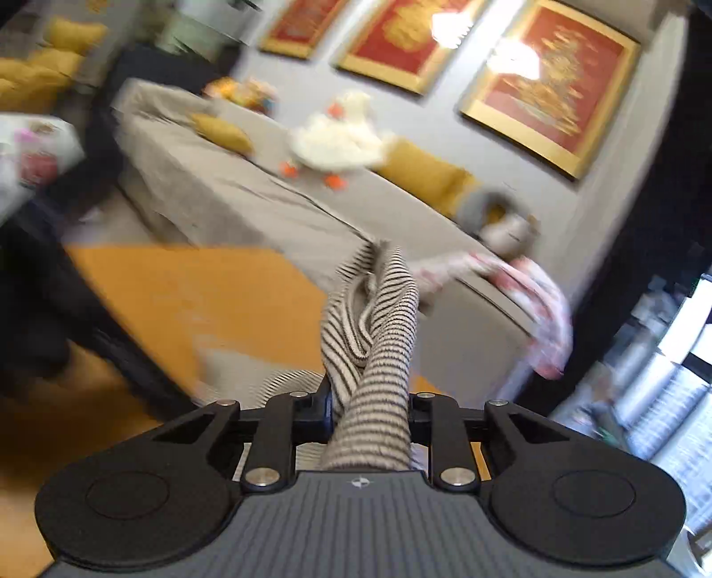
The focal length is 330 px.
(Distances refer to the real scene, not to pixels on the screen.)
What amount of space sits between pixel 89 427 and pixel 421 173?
4.333ft

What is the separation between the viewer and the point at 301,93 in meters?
1.894

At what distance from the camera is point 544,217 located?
133.8 centimetres

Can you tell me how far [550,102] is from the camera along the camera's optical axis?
123.1 cm

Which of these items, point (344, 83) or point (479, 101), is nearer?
point (479, 101)

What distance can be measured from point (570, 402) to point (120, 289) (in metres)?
1.406

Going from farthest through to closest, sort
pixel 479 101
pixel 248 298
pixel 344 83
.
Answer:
pixel 344 83, pixel 479 101, pixel 248 298

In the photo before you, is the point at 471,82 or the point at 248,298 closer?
the point at 248,298

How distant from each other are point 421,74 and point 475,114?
420mm

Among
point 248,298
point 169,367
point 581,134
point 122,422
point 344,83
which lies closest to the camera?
point 122,422

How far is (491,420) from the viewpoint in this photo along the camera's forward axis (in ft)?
0.265

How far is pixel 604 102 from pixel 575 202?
58.8 cm

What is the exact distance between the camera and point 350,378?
0.119 meters

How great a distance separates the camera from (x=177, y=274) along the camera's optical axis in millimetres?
341

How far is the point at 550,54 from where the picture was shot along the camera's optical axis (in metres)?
1.156

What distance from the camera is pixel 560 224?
4.304ft

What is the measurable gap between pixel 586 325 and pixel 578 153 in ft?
2.801

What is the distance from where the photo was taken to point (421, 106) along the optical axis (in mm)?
1575

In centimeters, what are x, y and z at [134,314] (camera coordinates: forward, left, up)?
(25.8, 21.1, -1.2)

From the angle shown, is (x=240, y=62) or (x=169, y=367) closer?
(x=169, y=367)

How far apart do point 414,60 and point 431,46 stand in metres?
0.140

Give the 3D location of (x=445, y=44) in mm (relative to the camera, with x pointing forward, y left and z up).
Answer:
(1430, -488, 1478)

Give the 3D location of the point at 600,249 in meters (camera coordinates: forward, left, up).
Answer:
(0.953, -0.862, 0.189)
